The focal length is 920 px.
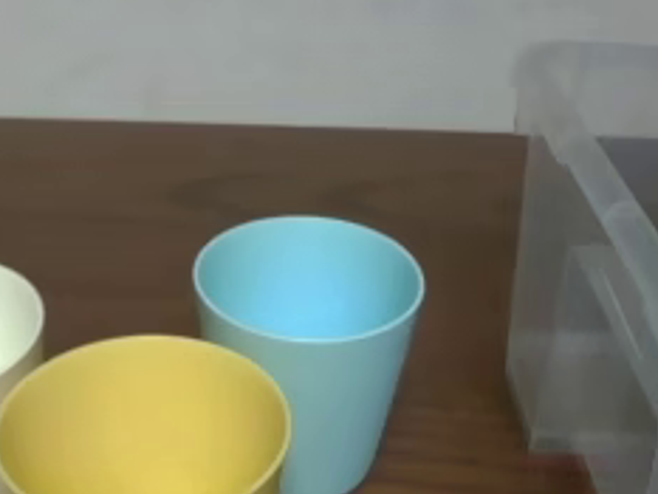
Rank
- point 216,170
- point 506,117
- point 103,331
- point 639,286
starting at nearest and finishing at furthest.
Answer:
1. point 639,286
2. point 103,331
3. point 216,170
4. point 506,117

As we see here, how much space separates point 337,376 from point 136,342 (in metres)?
0.063

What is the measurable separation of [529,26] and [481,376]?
27.9 centimetres

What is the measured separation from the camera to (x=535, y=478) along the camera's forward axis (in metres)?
0.347

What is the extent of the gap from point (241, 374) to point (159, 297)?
187mm

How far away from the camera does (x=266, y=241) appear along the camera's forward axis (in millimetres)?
334

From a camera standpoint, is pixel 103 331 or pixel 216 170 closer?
pixel 103 331

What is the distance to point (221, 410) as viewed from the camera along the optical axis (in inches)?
10.45

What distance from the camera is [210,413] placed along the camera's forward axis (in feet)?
0.881

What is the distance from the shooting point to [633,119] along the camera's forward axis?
362 millimetres

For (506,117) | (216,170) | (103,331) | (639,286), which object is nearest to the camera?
(639,286)

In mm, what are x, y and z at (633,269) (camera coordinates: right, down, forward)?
(72, 6, 221)

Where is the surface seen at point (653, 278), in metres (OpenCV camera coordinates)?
(0.076, 0.008, 0.218)

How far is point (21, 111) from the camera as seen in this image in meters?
0.598

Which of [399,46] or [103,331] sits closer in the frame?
[103,331]

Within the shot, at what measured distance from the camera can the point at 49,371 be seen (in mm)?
250

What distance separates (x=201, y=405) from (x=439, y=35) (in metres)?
0.383

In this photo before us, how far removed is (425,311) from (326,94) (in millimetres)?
215

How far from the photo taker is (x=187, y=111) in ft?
1.986

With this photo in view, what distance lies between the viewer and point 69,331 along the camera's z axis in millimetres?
408

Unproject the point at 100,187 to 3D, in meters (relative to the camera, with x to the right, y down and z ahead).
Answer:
(-0.131, -0.033, 0.527)

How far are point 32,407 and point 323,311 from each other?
129 millimetres

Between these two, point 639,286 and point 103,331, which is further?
point 103,331
